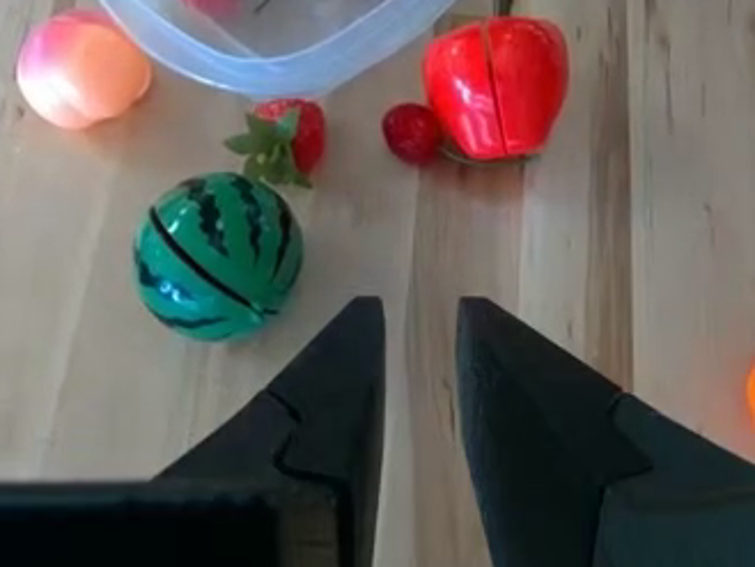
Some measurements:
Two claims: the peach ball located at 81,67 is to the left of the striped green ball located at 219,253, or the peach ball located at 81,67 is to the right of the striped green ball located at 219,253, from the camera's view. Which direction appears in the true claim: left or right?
left
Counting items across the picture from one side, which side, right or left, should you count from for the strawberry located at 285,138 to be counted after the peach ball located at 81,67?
left
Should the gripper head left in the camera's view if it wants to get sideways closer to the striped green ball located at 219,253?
yes
